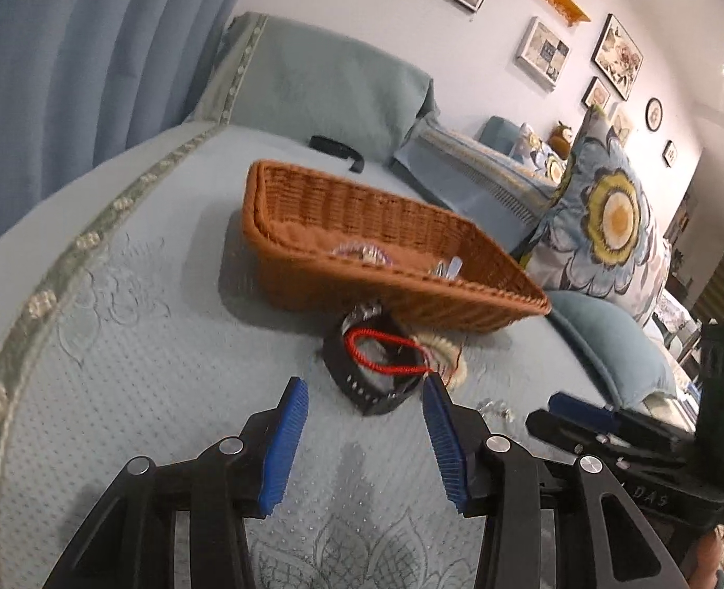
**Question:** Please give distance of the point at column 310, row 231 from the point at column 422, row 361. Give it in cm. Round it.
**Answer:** 19

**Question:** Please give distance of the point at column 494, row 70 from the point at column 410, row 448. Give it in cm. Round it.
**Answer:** 165

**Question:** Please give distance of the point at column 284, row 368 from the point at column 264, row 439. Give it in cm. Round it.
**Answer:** 11

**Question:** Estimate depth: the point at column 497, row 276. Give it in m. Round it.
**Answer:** 0.35

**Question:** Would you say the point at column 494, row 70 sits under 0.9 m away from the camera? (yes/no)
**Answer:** no

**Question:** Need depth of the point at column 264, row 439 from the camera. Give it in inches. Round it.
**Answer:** 3

